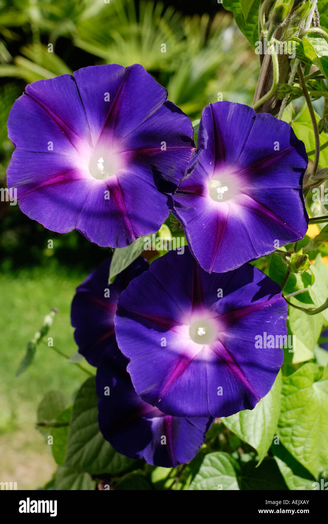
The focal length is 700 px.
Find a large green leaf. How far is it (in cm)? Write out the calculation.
Pixel: (91, 437)
Edge pixels: (82, 384), (100, 473)
Size in the image = √((100 − 82)² + (473 − 384)²) = 91 px
Physical size ≈ 4.8 cm
Depth = focal length × physical size ÷ size in the image = 700 × 4.8 ÷ 91 = 36.9 cm
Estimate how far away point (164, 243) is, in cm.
34.4
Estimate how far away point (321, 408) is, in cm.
36.1
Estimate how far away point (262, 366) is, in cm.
30.4
